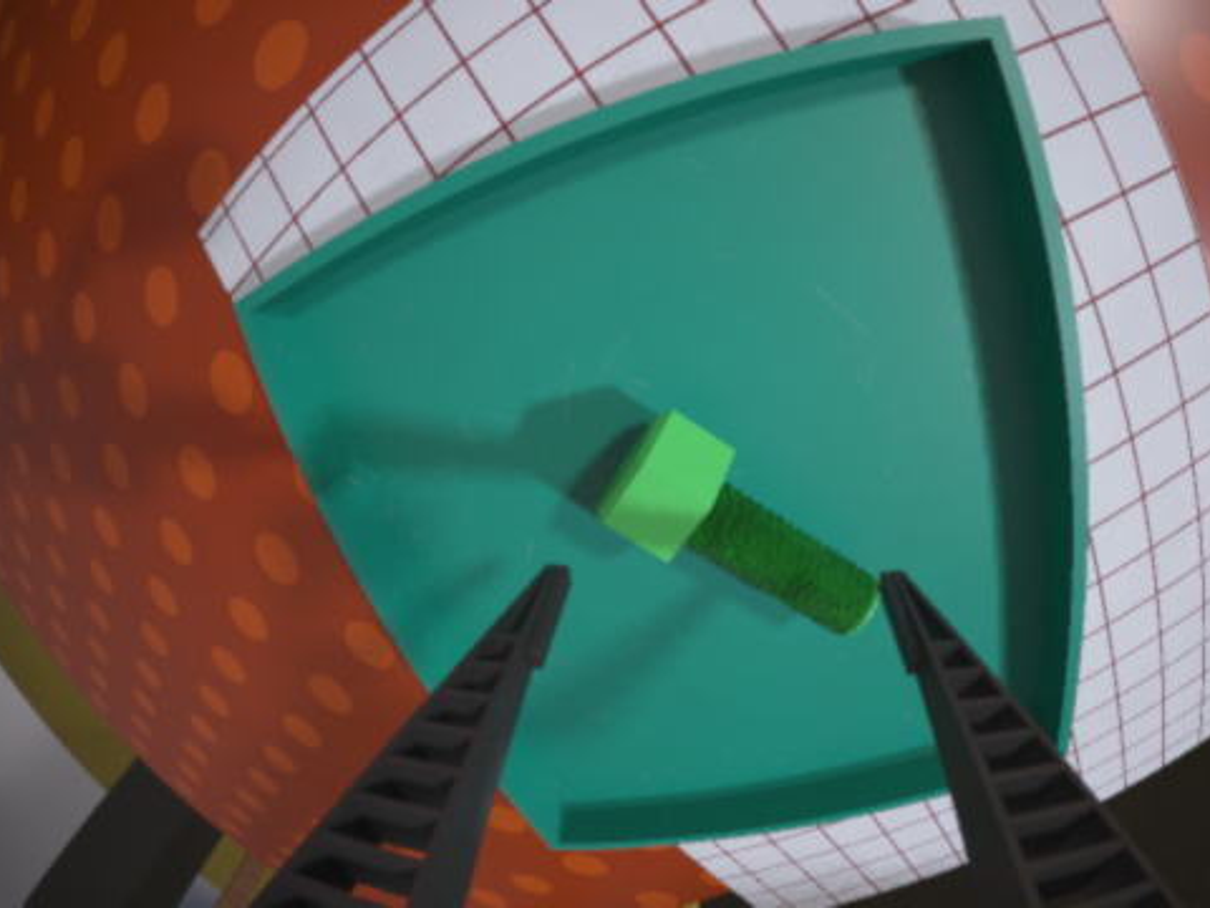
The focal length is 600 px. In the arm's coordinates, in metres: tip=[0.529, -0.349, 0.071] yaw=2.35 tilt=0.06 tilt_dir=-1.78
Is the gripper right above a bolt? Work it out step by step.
Bolt: pixel (732, 528)
Going straight down, the gripper lands at: (727, 527)
Error right in the picture ≈ 0.001 m
Error up in the picture ≈ 0.001 m
Picture right, in the arm's axes = (cos(yaw), sin(yaw)) = (cos(2.35), sin(2.35)) = (-0.703, 0.711)
Picture up, in the arm's axes = (-sin(yaw), cos(yaw)) = (-0.711, -0.703)
Move = error right × picture right + error up × picture up = 0.001 × (-0.703, 0.711) + 0.001 × (-0.711, -0.703) = (-0.001, 0.000) m
New position = tip + move = (0.529, -0.349) + (-0.001, 0.000) = (0.528, -0.349) m
Length of the move = √((-0.001)² + 0.000²) = 0.001 m
Lined up (within 0.02 m)? 0.001 < 0.02, so yes
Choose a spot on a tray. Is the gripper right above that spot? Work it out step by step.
Tray: pixel (782, 326)
Going straight down, the gripper lands at: (727, 527)
Error right in the picture ≈ 0.012 m
Error up in the picture ≈ 0.045 m
Picture right, in the arm's axes = (cos(yaw), sin(yaw)) = (cos(2.35), sin(2.35)) = (-0.703, 0.711)
Picture up, in the arm's axes = (-sin(yaw), cos(yaw)) = (-0.711, -0.703)
Move = error right × picture right + error up × picture up = 0.012 × (-0.703, 0.711) + 0.045 × (-0.711, -0.703) = (-0.040, -0.023) m
New position = tip + move = (0.529, -0.349) + (-0.040, -0.023) = (0.489, -0.372) m
Length of the move = √((-0.040)² + (-0.023)²) = 0.046 m
Lined up (within 0.02 m)? 0.046 ≥ 0.02, so no
